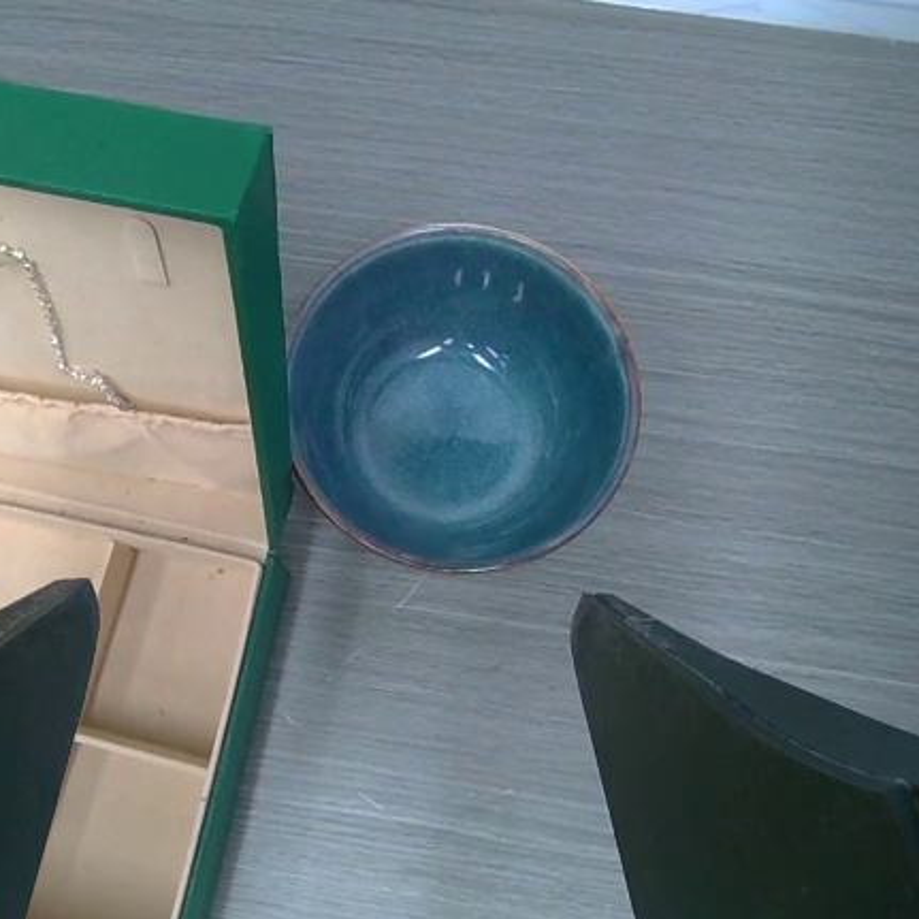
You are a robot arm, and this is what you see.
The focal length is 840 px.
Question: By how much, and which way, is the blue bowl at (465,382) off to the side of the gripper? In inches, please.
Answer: right: 2.2

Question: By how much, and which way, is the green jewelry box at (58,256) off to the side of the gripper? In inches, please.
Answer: left: 2.9

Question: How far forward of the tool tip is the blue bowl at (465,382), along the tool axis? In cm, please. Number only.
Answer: 20.4

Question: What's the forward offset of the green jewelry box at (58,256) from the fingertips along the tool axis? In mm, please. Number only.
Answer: 108

